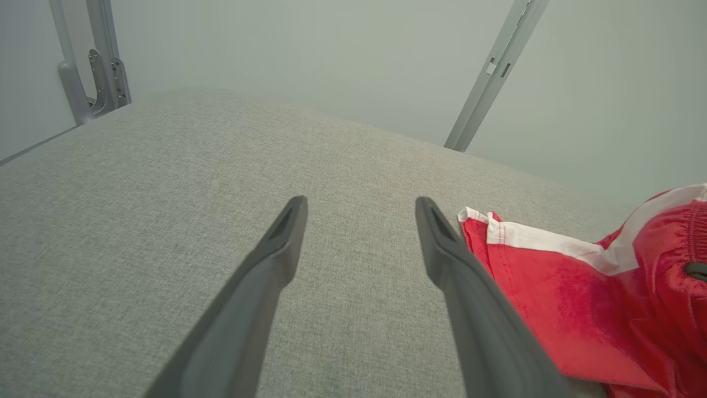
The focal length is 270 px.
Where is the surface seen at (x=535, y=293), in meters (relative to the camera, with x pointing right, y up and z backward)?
(0.154, -0.087, -0.225)

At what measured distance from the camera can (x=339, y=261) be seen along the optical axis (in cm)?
20.5

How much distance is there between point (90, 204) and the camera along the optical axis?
0.189m

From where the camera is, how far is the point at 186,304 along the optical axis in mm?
156

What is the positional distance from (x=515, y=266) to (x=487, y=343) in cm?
22.0

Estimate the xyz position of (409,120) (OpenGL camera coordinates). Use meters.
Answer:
(0.148, 0.193, -0.732)

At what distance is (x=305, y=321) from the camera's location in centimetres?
16.6

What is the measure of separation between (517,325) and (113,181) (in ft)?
0.917

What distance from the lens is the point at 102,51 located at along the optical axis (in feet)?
2.128

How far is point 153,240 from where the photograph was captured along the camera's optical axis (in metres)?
0.180

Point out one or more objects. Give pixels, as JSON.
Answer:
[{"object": "garment", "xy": [585, 287]}]

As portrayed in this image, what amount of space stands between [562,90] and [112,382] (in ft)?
2.905

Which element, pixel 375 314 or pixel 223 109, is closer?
pixel 375 314

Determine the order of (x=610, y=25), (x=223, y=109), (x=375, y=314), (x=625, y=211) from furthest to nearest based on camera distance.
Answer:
(x=610, y=25) → (x=625, y=211) → (x=223, y=109) → (x=375, y=314)

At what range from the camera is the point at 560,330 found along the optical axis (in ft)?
0.659

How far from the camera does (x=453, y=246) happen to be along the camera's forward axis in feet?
0.277

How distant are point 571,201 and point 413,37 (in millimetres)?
468

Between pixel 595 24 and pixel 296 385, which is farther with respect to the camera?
pixel 595 24
